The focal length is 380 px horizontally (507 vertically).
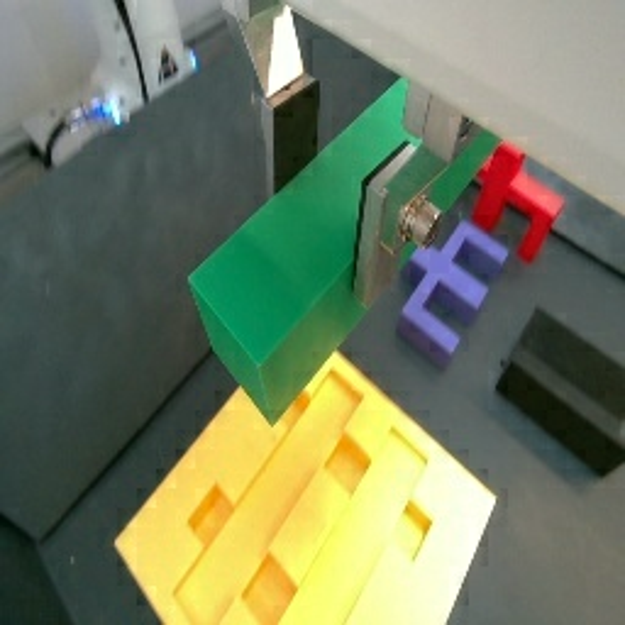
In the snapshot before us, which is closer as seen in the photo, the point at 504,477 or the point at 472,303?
the point at 504,477

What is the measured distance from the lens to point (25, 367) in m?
0.346

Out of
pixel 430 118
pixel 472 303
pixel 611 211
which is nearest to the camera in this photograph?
pixel 430 118

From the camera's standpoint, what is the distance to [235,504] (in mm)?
326

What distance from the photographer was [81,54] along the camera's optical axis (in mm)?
813

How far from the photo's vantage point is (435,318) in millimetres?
441

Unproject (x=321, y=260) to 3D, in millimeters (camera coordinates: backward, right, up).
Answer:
(-145, 6, 16)

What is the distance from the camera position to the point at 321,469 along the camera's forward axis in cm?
33.8

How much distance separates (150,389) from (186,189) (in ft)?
0.560

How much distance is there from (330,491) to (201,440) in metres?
0.122

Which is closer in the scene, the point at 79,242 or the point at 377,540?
the point at 377,540

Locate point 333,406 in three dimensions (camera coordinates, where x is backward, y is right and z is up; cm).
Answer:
(-37.5, 2.8, -6.7)

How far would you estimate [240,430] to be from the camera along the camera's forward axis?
355 millimetres

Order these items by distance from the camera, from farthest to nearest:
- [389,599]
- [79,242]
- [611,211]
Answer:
1. [611,211]
2. [79,242]
3. [389,599]

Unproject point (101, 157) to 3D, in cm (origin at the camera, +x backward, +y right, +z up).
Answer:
(-38.1, -20.5, 11.9)

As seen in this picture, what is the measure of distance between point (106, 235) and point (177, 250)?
7.2 centimetres

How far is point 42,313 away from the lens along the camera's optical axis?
353mm

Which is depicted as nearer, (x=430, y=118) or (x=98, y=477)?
(x=430, y=118)

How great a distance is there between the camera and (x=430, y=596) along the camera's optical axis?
29.3 cm

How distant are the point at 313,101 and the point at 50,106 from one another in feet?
2.615

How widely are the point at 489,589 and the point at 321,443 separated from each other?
0.593 feet

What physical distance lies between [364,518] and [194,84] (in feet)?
1.276

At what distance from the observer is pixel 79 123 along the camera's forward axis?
2.137 ft
